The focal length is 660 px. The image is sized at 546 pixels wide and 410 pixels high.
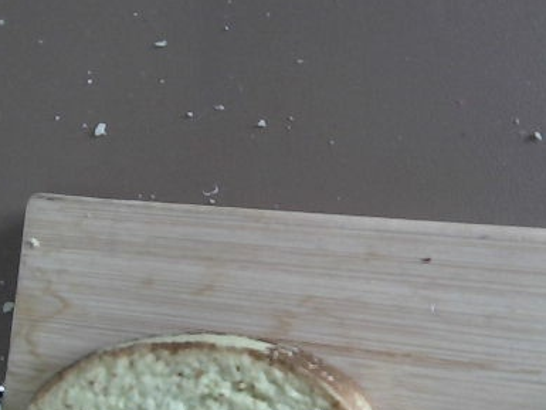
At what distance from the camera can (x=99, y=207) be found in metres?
0.210

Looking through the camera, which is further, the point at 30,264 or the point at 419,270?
the point at 30,264

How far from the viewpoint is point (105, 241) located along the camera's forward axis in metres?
0.208

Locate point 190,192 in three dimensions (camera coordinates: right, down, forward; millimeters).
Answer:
(-28, -4, 223)

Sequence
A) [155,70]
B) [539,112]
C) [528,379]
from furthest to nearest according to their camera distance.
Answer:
[155,70]
[539,112]
[528,379]

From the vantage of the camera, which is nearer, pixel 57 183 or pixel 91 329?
pixel 91 329

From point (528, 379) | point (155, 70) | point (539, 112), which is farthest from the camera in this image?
point (155, 70)

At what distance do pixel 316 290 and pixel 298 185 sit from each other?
4.0 cm

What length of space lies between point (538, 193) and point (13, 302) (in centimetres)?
17.9

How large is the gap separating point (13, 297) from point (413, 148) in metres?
0.147

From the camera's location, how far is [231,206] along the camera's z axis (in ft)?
0.719

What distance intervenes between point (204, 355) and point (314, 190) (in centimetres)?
6.7

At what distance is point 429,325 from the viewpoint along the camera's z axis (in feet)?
0.598

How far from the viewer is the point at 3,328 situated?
23.1cm

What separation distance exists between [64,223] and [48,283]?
2.0 cm

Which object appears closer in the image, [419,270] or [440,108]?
[419,270]

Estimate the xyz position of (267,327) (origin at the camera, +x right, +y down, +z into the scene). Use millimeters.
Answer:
(-2, 36, 192)

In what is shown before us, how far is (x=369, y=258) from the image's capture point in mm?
189

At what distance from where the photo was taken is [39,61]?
0.244 meters

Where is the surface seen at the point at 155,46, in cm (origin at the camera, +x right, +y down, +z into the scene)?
(-4.1, -5.5, 23.4)

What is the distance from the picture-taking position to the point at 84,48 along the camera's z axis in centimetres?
24.0

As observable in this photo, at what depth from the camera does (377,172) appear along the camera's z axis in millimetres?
210
